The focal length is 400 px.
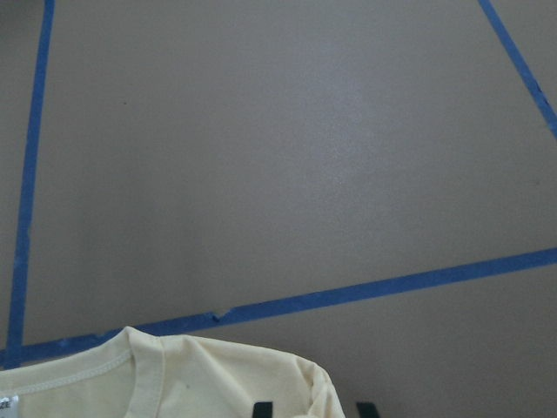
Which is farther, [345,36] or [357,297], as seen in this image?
[345,36]

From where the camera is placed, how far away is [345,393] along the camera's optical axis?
0.23 m

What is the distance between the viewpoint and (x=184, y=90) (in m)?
0.33

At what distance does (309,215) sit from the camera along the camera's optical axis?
0.28 meters

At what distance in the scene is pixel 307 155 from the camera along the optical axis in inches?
11.88

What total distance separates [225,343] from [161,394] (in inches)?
1.79

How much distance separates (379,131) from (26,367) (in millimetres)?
283

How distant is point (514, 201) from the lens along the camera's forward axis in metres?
0.28

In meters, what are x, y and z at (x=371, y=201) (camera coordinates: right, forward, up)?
(0.064, 0.283, 0.004)

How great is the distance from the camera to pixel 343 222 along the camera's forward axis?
0.909 ft

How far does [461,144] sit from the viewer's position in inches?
11.78

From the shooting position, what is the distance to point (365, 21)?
1.178 ft

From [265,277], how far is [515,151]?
0.668 ft

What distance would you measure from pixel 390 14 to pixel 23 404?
0.40m

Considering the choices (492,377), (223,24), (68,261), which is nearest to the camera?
(492,377)

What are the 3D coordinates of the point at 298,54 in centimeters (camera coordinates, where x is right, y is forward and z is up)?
(1.6, 34.6, 13.2)

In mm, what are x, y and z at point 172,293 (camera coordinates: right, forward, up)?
(-69, 261, -56)

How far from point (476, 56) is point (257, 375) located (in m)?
0.30

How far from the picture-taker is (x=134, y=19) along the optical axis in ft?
1.23

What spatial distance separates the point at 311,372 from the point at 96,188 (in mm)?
200

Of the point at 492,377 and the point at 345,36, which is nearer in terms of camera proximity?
the point at 492,377

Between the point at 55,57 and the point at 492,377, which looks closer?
the point at 492,377

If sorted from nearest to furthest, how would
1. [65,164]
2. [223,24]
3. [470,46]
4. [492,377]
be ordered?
1. [492,377]
2. [65,164]
3. [470,46]
4. [223,24]
